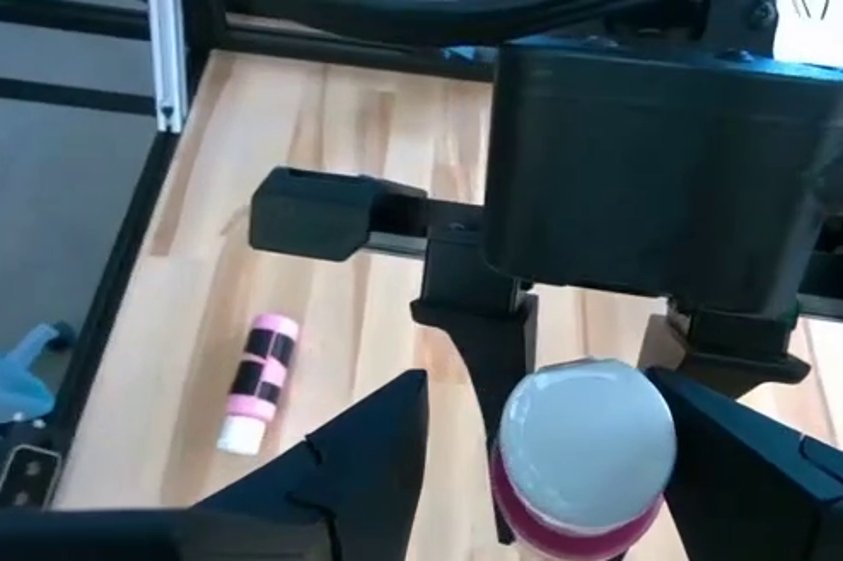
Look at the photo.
Operator: Panning which way, left or right, would carry the paint bottle at pixel (272, 335) out of view before it ever reaches the centre?
Robot: right
Operator: If the camera panned left, would the paint bottle at pixel (272, 335)'s distance from the centre of the view grow?
Robot: no
